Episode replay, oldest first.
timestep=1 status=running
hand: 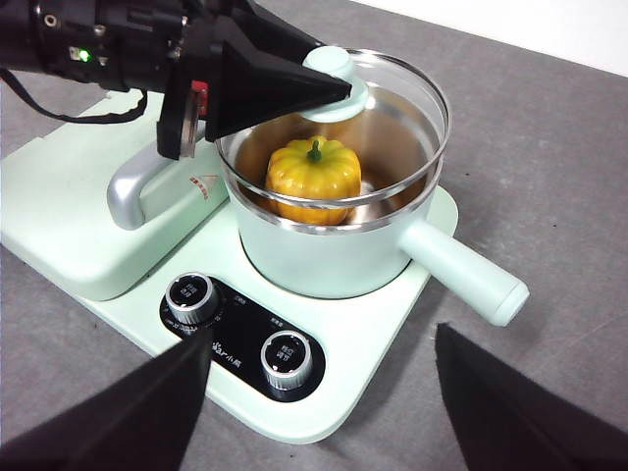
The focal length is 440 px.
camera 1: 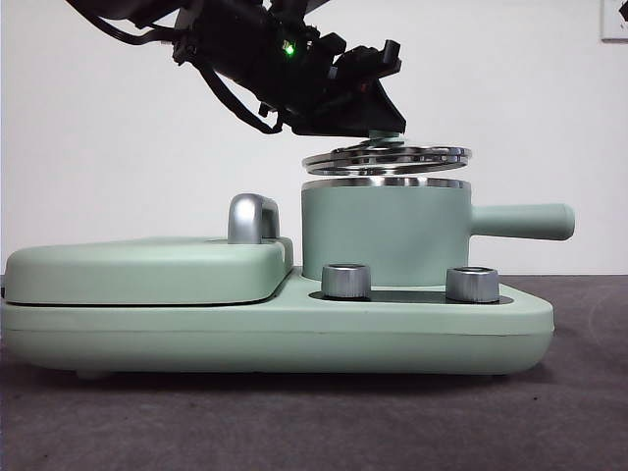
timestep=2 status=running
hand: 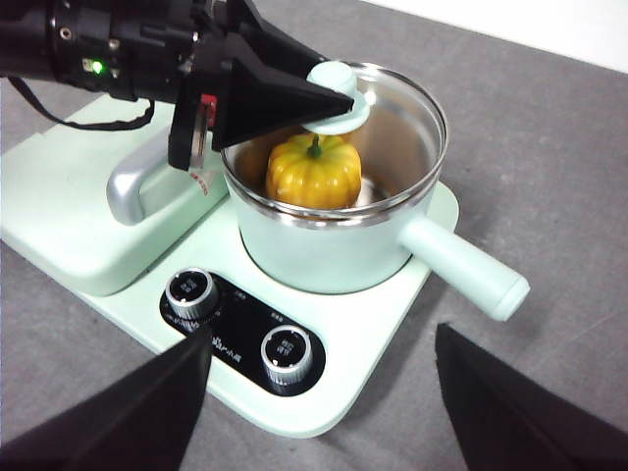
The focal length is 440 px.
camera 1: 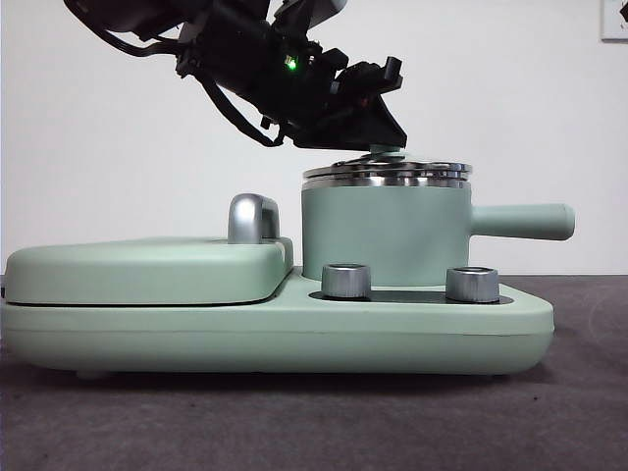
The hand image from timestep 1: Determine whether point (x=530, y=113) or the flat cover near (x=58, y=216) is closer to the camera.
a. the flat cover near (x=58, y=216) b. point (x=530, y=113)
a

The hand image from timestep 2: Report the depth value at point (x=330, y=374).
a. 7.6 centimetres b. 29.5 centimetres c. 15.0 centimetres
b

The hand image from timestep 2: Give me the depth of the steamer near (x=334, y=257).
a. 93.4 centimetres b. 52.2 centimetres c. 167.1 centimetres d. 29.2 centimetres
d

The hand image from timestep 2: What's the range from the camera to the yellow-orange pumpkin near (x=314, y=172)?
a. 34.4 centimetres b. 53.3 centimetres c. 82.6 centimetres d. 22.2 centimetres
a

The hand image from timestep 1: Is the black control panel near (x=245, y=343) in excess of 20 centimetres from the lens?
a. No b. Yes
b

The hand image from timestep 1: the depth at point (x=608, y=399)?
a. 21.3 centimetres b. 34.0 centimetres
b

